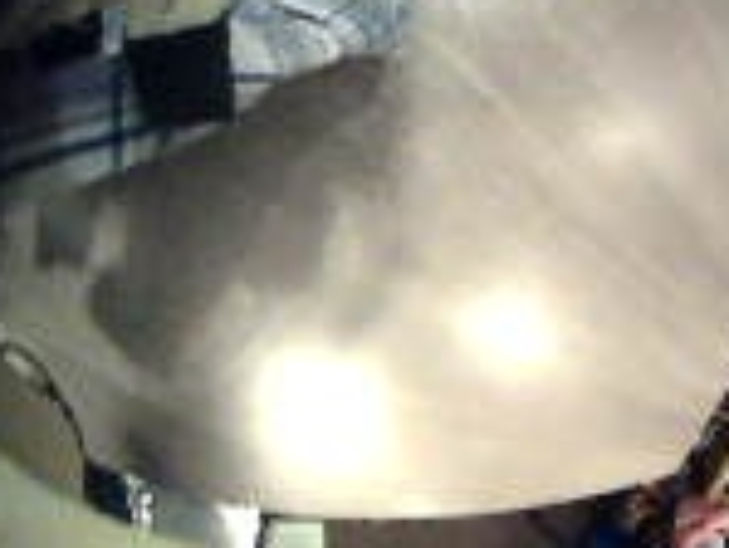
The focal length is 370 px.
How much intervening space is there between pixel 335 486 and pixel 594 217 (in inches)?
10.96

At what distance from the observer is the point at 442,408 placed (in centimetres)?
25.9

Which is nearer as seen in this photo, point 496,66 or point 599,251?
point 496,66

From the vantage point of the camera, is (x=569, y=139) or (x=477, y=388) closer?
(x=569, y=139)

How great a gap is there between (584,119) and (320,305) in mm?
217

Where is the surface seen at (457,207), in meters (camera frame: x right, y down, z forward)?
(0.055, -0.041, 0.230)

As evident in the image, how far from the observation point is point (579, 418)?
283 millimetres

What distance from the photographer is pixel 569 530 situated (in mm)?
1439

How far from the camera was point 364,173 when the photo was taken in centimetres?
22.1

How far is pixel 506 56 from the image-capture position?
0.210 m

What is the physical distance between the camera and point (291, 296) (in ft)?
0.758

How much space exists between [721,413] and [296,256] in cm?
208.8

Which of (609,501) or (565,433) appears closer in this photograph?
(565,433)

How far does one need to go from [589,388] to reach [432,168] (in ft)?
0.767

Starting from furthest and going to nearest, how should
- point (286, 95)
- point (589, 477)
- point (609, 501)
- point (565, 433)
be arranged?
1. point (609, 501)
2. point (589, 477)
3. point (565, 433)
4. point (286, 95)

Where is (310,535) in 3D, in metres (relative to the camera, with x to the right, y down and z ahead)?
(-0.290, 0.864, 1.223)

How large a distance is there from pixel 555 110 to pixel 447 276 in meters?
0.137

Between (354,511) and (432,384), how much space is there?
11.9cm

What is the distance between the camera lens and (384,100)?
0.697ft

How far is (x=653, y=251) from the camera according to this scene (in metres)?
0.254

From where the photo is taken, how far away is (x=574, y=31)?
0.678 feet

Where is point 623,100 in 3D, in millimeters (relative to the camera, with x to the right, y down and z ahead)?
(180, -144, 220)

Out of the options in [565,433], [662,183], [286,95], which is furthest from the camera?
[565,433]
